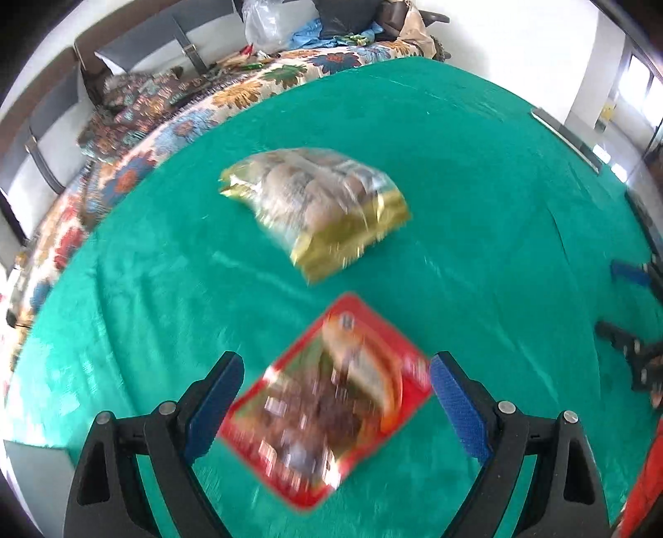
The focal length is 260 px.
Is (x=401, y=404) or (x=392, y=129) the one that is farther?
(x=392, y=129)

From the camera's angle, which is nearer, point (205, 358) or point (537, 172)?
point (205, 358)

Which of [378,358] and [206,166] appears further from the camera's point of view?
[206,166]

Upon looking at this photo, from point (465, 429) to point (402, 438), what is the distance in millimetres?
63

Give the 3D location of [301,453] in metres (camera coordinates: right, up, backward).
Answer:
(-0.017, -0.089, -0.112)

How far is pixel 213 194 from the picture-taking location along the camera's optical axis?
211mm

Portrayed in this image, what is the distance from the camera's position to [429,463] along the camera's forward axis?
0.367 ft

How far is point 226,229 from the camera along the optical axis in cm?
19.0

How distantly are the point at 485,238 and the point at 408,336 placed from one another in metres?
0.10

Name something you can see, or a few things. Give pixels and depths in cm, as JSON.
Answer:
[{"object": "flowered sheet", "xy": [137, 165], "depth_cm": 40.8}, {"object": "green bed cover", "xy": [497, 186], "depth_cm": 18.9}, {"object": "red snack packet", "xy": [327, 402], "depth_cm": 12.4}]

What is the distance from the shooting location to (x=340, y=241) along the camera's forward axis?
129 mm

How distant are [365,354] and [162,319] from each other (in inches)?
5.89

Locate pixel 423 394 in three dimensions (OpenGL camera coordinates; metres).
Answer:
(0.050, -0.062, -0.128)

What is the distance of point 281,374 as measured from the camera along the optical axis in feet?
0.42

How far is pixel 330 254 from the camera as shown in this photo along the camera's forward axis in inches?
5.03

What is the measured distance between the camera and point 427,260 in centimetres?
16.4

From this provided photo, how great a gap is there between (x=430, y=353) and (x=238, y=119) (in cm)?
34.7

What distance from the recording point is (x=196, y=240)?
0.19 meters
